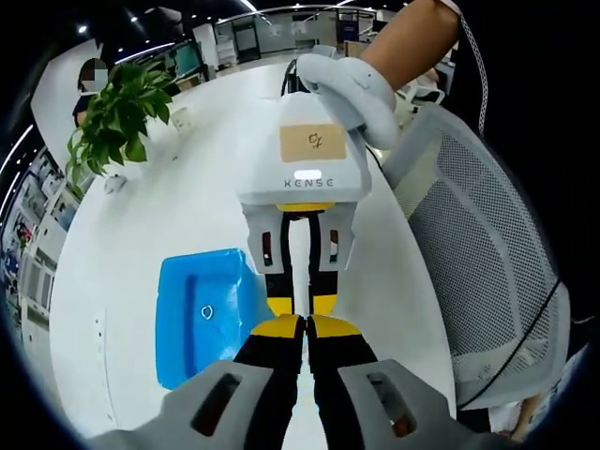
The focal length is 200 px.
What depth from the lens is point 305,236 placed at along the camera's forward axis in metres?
0.275

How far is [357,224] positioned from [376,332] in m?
0.151

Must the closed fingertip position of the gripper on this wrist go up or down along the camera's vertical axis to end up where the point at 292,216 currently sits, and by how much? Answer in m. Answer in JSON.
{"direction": "up", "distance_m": 0.066}

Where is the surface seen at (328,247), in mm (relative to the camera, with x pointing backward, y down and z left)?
(-150, 17, -19)

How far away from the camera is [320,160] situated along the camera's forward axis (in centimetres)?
7.2

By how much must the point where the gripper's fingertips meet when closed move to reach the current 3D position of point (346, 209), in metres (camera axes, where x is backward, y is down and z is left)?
(-0.027, -0.070, -0.027)

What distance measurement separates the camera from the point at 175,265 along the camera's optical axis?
0.711 feet

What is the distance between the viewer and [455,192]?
237 millimetres

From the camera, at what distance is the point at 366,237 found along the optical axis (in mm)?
266

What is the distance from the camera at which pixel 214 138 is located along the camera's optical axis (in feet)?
1.542

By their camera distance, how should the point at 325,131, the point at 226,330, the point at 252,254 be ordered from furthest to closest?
the point at 226,330, the point at 252,254, the point at 325,131

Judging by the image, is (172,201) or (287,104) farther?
(172,201)

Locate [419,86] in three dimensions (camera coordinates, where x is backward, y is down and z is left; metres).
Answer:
(-1.232, -1.257, -1.043)

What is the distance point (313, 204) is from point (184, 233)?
0.299 meters

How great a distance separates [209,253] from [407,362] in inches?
10.52

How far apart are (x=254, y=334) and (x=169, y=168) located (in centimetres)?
52.0

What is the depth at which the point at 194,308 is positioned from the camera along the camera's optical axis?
0.222m

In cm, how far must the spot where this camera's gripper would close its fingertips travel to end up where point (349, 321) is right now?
11.6

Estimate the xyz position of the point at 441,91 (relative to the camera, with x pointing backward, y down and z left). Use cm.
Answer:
(-119.0, -125.5, -127.9)

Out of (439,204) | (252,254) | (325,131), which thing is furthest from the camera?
(439,204)

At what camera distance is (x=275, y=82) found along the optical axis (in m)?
0.749

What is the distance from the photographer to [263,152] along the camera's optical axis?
0.072m

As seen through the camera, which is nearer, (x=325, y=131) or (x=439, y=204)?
(x=325, y=131)

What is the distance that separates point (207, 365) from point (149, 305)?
14.3 centimetres

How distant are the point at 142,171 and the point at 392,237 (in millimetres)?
688

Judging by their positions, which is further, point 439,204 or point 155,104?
point 155,104

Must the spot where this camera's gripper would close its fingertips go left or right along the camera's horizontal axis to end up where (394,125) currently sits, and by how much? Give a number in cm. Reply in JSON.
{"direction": "right", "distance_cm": 3.6}
